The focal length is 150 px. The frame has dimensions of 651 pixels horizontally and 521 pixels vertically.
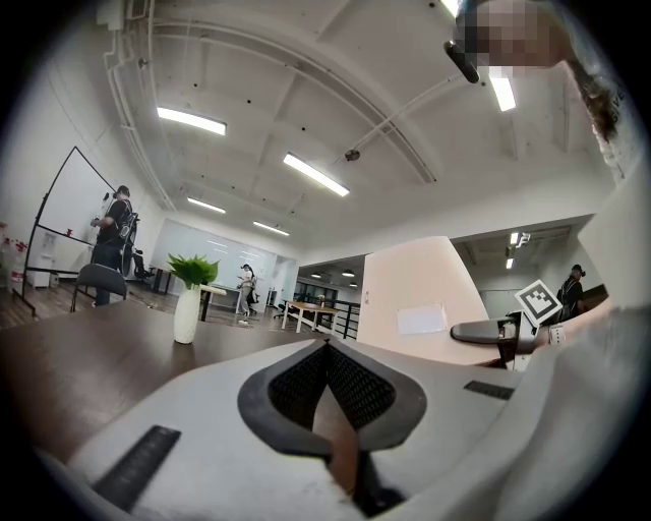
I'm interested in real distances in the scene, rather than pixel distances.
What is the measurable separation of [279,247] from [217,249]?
2280mm

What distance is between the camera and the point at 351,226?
168.65 inches

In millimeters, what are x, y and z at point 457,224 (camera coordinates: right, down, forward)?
(2121, -593, 2029)

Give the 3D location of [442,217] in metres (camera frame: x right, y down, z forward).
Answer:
(2.018, -0.757, 2.251)

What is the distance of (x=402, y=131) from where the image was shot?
1.796 meters

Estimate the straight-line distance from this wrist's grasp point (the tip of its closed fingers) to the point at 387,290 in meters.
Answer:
0.272

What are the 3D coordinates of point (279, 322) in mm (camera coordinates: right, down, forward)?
(-1446, 1876, 4412)

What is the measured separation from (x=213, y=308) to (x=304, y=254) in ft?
12.617

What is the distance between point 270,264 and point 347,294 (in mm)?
3134

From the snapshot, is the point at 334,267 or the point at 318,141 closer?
the point at 318,141

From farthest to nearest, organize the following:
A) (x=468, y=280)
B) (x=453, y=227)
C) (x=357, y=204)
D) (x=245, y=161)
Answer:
(x=357, y=204) → (x=245, y=161) → (x=453, y=227) → (x=468, y=280)

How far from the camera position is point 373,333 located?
301mm

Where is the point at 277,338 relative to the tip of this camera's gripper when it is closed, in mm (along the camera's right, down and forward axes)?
(-269, 357, 633)

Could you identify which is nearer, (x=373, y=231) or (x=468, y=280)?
(x=468, y=280)

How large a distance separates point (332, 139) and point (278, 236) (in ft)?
13.946

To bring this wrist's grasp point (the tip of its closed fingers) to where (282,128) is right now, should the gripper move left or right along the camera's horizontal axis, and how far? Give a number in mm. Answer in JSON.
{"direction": "left", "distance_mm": 825}

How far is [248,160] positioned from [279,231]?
8.043 ft

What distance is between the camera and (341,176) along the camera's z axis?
3274 millimetres

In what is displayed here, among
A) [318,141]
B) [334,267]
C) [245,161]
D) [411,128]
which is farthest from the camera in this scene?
[334,267]

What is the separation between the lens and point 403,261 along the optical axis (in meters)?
0.368

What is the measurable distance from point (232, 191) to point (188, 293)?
528.0 cm

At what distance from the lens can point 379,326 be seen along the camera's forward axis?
11.93 inches

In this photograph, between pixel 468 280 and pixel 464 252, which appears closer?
pixel 468 280

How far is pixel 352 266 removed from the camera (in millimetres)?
5636

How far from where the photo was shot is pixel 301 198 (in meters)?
4.429

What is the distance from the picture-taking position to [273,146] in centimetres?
267.3

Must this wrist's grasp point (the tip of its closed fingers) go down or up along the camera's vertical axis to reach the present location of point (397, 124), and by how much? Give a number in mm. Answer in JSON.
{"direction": "up", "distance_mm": 2064}
